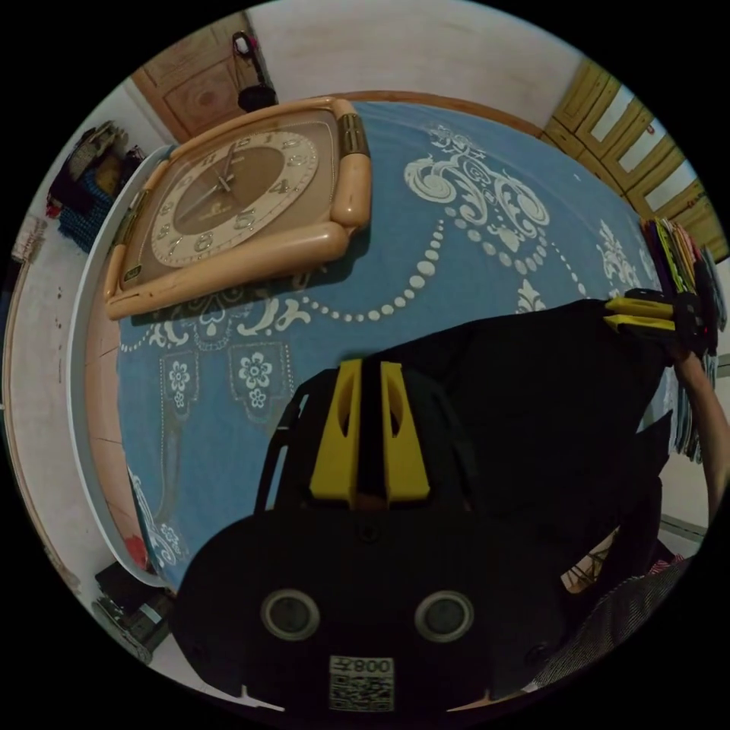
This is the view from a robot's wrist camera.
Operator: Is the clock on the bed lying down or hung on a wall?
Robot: lying down
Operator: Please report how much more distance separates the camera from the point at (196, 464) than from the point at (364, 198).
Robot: by 2.2 in
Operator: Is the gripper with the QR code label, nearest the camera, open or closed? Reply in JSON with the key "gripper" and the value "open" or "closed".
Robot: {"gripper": "open"}
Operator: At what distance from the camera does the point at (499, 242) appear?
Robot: Its depth is about 9.9 in.
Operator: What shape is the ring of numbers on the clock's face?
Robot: oval
